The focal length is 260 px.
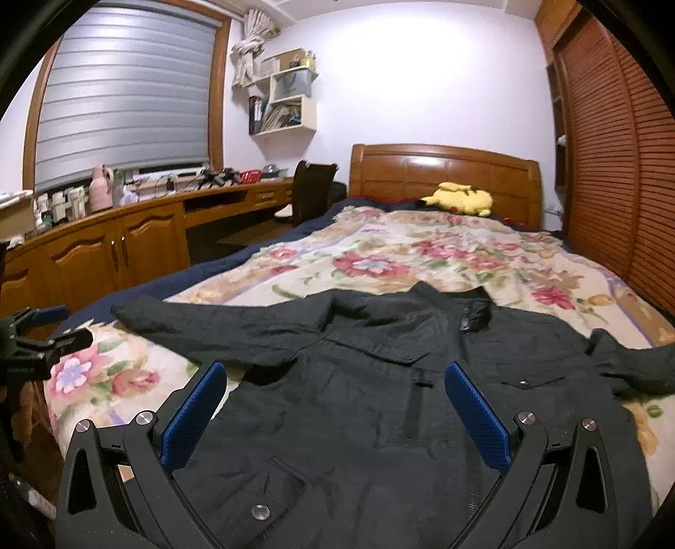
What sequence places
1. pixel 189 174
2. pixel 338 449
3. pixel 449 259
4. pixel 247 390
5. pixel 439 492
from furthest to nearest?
1. pixel 189 174
2. pixel 449 259
3. pixel 247 390
4. pixel 338 449
5. pixel 439 492

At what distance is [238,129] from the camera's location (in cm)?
174.6

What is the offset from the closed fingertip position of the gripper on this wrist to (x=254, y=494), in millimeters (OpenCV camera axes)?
(-56, 100, 9)

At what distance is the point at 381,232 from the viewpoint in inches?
42.87

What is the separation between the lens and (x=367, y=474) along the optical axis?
0.165m

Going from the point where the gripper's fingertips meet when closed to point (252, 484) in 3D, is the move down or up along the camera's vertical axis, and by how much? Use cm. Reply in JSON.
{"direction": "down", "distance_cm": 9.8}

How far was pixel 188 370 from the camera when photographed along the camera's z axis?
0.983ft

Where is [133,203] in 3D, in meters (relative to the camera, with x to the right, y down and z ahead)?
(-0.832, -0.360, 0.825)

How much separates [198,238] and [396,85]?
5.646 feet

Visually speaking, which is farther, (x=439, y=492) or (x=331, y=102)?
(x=331, y=102)

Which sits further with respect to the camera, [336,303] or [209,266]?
[209,266]

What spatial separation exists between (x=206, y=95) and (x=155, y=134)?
0.523 meters

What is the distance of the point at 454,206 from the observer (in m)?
1.426

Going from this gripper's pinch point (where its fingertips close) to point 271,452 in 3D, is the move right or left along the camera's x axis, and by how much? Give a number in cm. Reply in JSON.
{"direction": "left", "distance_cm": 5.3}

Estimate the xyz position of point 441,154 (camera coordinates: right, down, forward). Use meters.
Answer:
(0.720, -0.939, 1.573)

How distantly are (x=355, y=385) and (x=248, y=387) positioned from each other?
11.7 cm

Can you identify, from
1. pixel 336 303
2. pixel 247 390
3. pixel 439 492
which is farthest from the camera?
pixel 336 303

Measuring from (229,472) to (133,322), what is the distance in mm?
348

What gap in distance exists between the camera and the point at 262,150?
2057 mm

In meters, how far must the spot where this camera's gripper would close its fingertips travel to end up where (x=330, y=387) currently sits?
0.153

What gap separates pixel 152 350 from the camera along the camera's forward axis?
327 mm

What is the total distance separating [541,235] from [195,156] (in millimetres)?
2253

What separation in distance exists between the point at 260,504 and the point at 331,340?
23.0 centimetres

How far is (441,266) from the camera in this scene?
700mm

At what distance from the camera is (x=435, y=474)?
0.158 metres

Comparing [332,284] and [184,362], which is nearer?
[184,362]

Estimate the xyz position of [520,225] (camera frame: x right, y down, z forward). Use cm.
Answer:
(114.0, -40.7, 134.5)
